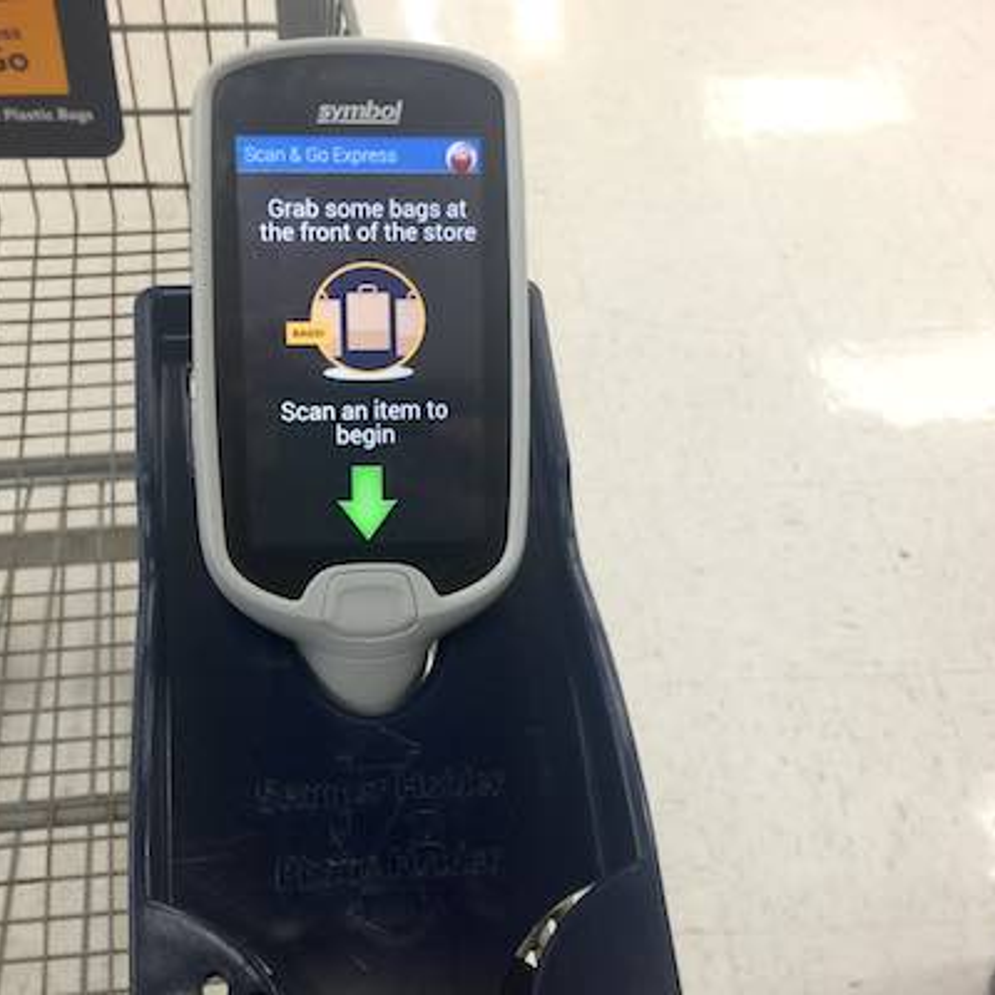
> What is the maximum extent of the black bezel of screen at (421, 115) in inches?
around 4.0 inches
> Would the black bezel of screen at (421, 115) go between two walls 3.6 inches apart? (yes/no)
yes
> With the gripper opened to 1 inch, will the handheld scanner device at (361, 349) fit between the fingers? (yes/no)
no
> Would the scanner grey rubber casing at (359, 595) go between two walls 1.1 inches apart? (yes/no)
no
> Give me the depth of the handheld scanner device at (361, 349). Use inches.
around 14.7 inches
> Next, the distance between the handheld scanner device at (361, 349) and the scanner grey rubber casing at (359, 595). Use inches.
around 2.0 inches
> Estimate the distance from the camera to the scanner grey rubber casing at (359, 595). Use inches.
around 14.4 inches
